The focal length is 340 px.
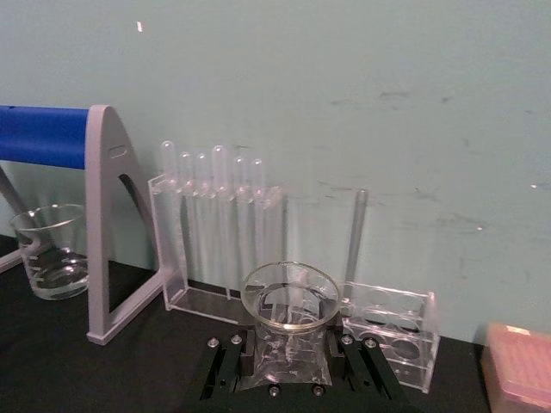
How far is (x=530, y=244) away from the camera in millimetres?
344

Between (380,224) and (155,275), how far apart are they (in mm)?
334

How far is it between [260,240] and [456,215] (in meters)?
0.234

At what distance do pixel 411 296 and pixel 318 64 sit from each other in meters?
0.288

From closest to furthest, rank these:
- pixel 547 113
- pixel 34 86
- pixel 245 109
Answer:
pixel 547 113, pixel 245 109, pixel 34 86

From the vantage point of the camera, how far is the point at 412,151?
350mm

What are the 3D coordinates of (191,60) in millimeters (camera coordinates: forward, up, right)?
(400, 173, -97)

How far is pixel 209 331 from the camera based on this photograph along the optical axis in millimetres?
424

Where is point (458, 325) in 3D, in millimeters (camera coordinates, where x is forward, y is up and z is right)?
(405, -144, 223)

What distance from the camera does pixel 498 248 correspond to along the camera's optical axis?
35.7 cm

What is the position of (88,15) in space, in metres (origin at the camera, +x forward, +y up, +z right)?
(0.428, 0.243, -0.236)

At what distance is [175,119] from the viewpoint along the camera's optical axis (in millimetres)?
437

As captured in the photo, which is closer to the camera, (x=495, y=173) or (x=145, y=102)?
(x=495, y=173)

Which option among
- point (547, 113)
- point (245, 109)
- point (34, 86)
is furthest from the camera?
point (34, 86)

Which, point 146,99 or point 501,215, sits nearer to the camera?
point 501,215

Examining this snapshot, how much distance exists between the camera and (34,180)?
59.1cm

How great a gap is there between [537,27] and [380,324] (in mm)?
338

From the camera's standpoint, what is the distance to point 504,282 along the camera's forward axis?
36.8cm

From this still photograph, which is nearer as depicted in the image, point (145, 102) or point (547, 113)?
point (547, 113)

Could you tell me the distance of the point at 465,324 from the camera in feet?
1.317

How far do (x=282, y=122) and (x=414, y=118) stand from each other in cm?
14.0

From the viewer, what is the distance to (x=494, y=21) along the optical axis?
0.289 meters

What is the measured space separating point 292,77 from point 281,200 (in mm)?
143
